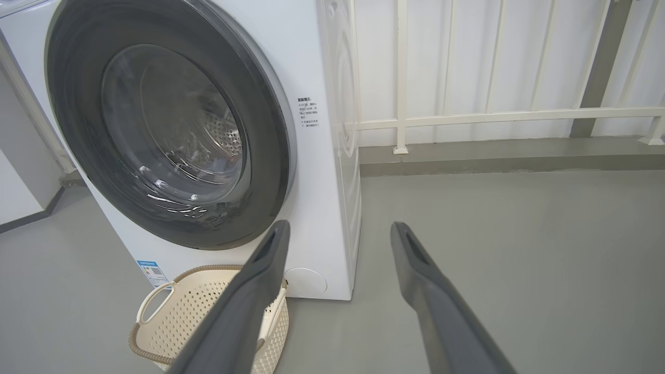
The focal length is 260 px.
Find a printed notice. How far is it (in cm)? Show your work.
Pixel: (151, 269)
Edges: (145, 261), (161, 284)
Span in pixels = sqrt((161 - 145)^2 + (284 - 261)^2) = 28 px
Real span ≈ 7.7 cm
Distance = focal length * real span / span in pixels = 260 * 7.7 / 28 = 71.5 cm
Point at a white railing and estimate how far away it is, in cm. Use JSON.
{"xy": [402, 122], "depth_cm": 110.1}
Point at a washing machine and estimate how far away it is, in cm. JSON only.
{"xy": [195, 91], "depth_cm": 43.8}
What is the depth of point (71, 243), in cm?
100.7
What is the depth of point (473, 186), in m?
1.036
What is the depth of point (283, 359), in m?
0.501
